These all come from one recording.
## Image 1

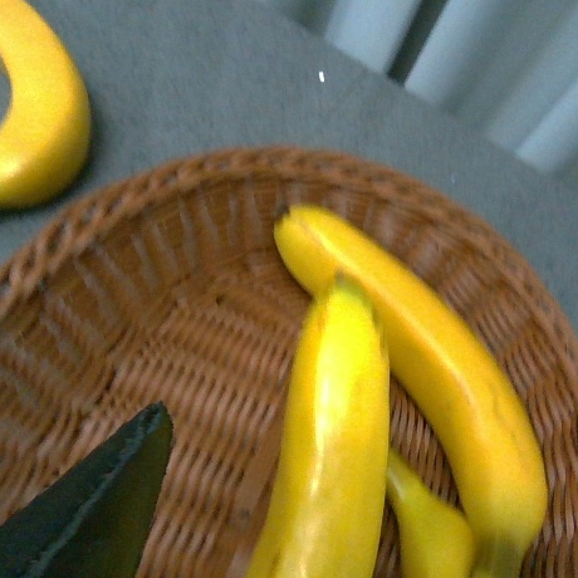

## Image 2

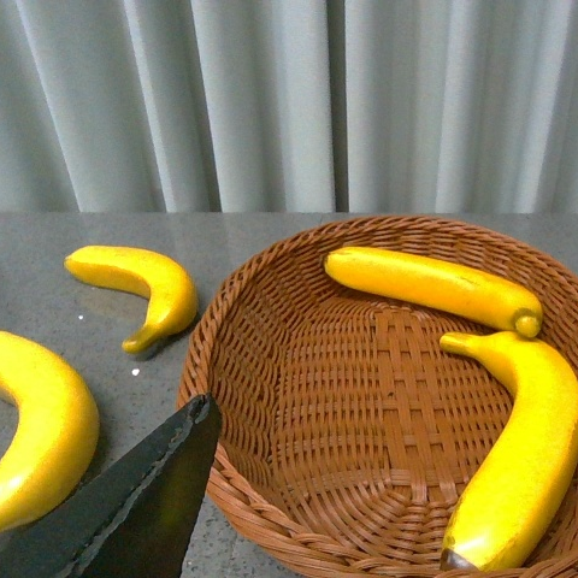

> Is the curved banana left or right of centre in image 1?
right
